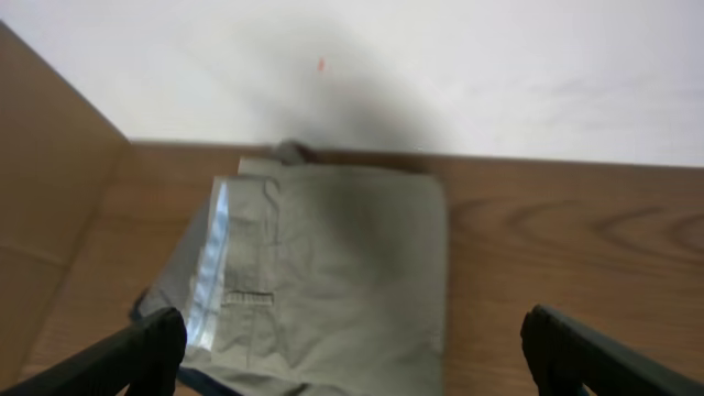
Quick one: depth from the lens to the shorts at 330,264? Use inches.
Around 15.6 inches

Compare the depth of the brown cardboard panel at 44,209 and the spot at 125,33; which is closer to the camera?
The spot at 125,33

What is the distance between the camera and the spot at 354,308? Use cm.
Around 35.7 centimetres

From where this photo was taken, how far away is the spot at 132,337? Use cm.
Around 7.4 centimetres

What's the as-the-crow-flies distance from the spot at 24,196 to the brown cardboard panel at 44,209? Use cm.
Around 3.2 centimetres

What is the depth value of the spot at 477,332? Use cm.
Around 42.4 centimetres

